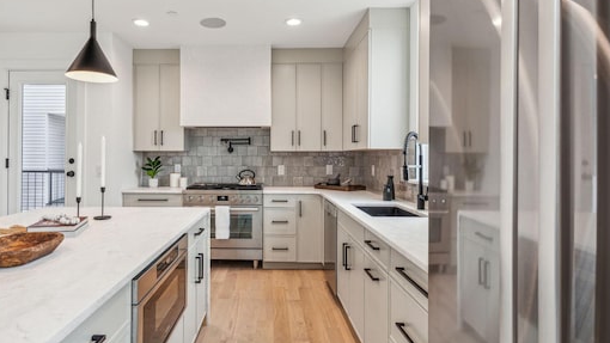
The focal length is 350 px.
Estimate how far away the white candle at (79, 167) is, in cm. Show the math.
Edge pixels: (80, 142), (78, 197)
Actual span ≈ 29.5 cm
Span in the image = sqrt((80 - 78)^2 + (197 - 142)^2) = 55 px
Depth = focal length * actual span / span in the image = 350 * 29.5 / 55 = 187.7 cm
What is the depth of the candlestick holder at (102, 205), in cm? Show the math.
Edge pixels: (104, 185), (97, 220)
Actual span ≈ 20.8 cm
Span in the image = sqrt((104 - 97)^2 + (220 - 185)^2) = 36 px
Depth = focal length * actual span / span in the image = 350 * 20.8 / 36 = 202.2 cm
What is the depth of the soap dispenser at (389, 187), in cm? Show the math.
Edge pixels: (389, 174), (389, 201)
Actual span ≈ 22.8 cm
Span in the image = 201 - 174 = 27 px
Depth = focal length * actual span / span in the image = 350 * 22.8 / 27 = 295.6 cm
